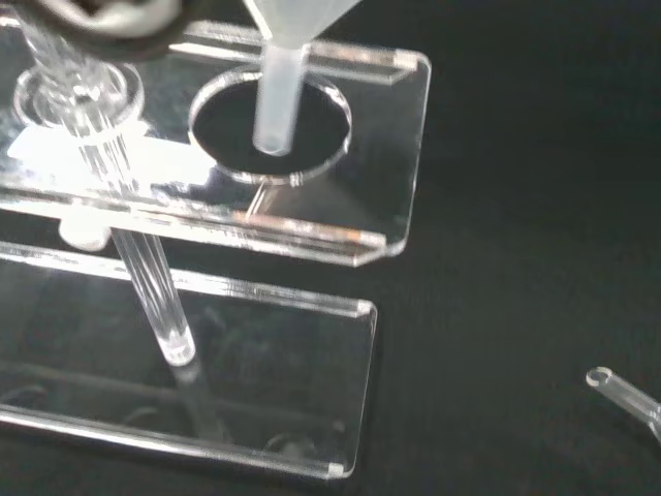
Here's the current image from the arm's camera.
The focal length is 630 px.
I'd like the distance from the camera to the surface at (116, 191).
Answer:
168 mm.
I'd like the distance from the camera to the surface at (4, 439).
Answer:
310 mm.
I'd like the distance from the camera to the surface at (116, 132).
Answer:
179 mm.
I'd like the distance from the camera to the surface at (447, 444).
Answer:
319 mm.
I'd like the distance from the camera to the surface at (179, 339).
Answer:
313 mm.
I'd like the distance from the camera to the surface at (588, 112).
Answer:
457 mm.
